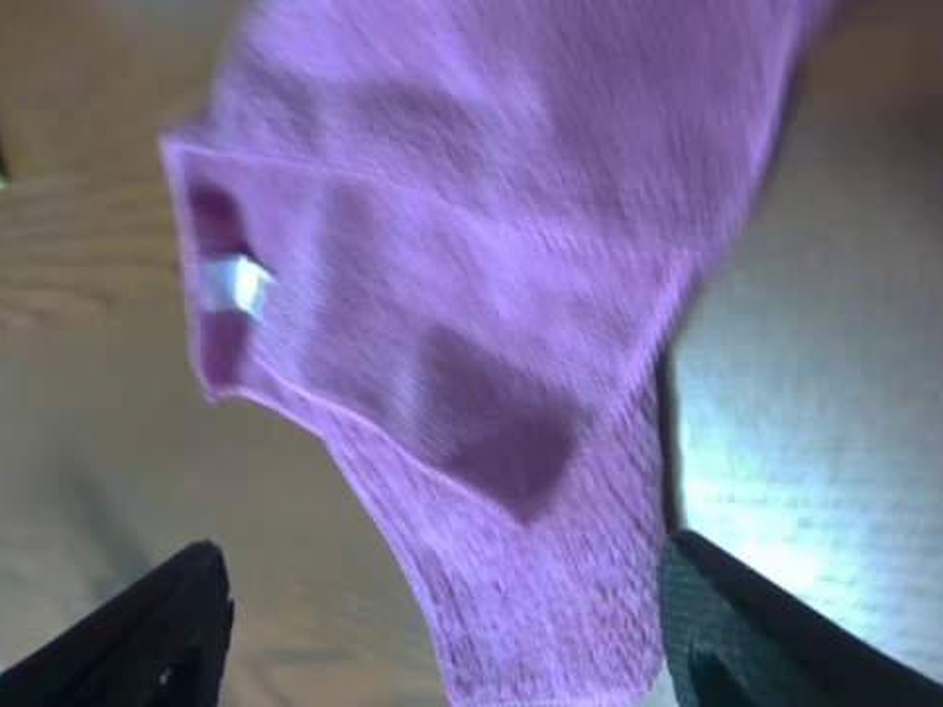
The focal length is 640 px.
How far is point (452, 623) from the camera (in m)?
0.238
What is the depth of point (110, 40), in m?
0.257
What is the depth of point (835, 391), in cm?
13.8
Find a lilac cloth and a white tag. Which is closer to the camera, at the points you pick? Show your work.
Lilac cloth: pixel (472, 160), depth ≈ 16.1 cm
White tag: pixel (236, 281), depth ≈ 22.9 cm
Depths: 16.1 < 22.9
Answer: lilac cloth
